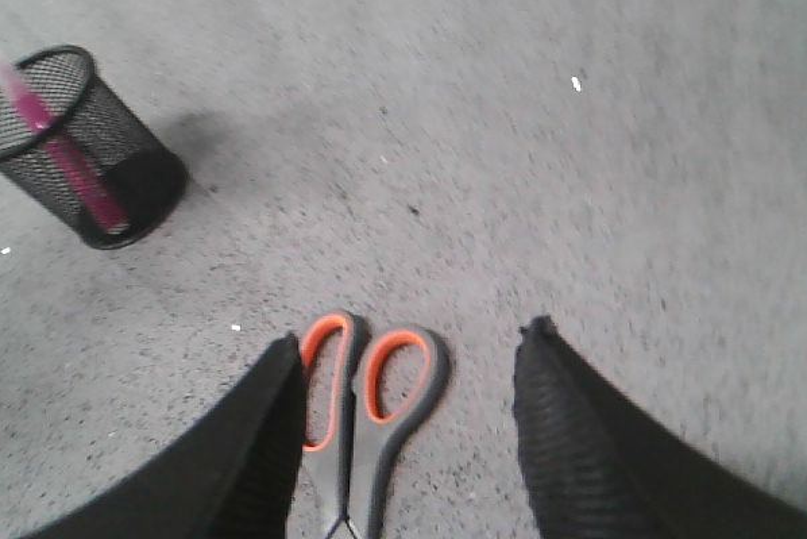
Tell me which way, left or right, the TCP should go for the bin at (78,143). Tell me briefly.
Left for the bin at (78,143).
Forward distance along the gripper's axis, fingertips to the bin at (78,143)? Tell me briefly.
Still 268 mm.
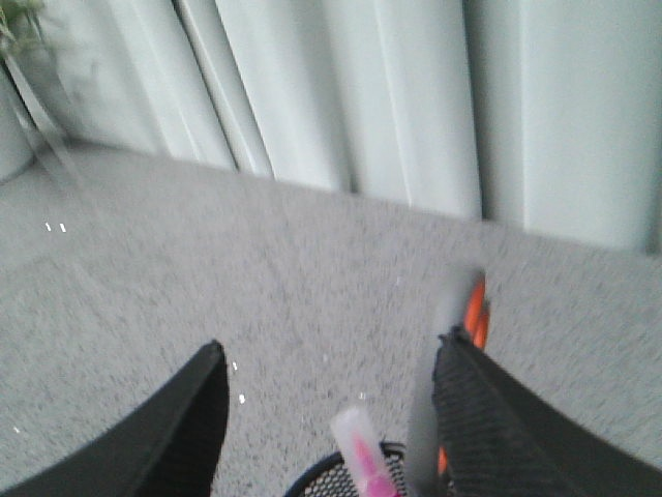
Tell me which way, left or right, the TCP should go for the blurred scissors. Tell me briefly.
Right for the blurred scissors.
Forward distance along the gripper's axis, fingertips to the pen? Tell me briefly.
Still 64 mm.
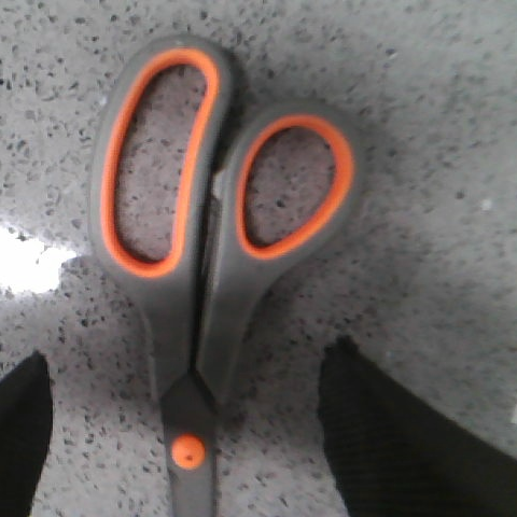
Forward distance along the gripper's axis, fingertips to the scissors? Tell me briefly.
Still 43 mm.
